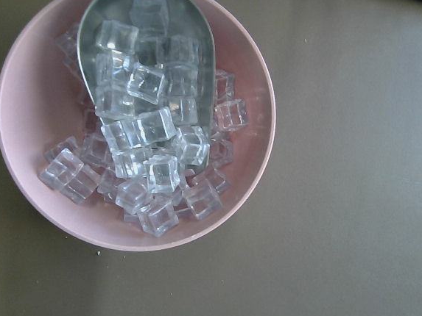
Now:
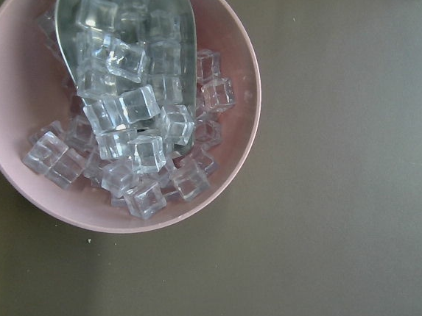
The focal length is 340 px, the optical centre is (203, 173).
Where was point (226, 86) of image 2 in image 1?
[239, 106]
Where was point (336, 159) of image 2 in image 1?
[343, 177]
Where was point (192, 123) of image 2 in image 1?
[207, 145]
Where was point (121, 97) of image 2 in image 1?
[139, 119]
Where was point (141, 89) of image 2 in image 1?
[160, 111]
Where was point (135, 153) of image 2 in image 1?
[150, 172]
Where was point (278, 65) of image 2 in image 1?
[288, 85]
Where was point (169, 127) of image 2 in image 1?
[186, 149]
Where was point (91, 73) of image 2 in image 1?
[111, 94]
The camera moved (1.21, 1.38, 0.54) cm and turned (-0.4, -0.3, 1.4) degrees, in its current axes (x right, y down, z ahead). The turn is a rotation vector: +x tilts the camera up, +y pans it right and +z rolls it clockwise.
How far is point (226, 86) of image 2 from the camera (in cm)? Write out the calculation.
Match in image 1: (239, 106)
Lens distortion: small
Corrected for the turn = (239, 106) rotated by (0.4, 0.3, -1.4) degrees = (239, 103)
Disparity in y = 103 - 86 = 17 px
Pixels from centre = 103 - 173 = -70 px
Depth = (focal length * move down - pixels from centre * move ahead) / disparity = (340 * 1.38 - (-70) * 0.54) / 17 = (469.2 - (-37.8)) / 17 = 507 / 17 = 29.8 cm
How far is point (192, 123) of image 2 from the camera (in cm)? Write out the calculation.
Match in image 1: (207, 145)
Lens distortion: small
Corrected for the turn = (207, 145) rotated by (0.4, 0.3, -1.4) degrees = (208, 142)
Disparity in y = 142 - 123 = 19 px
Pixels from centre = 142 - 173 = -31 px
Depth = (focal length * move down - pixels from centre * move ahead) / disparity = (340 * 1.38 - (-31) * 0.54) / 19 = (469.2 - (-16.74)) / 19 = 485.94 / 19 = 25.6 cm
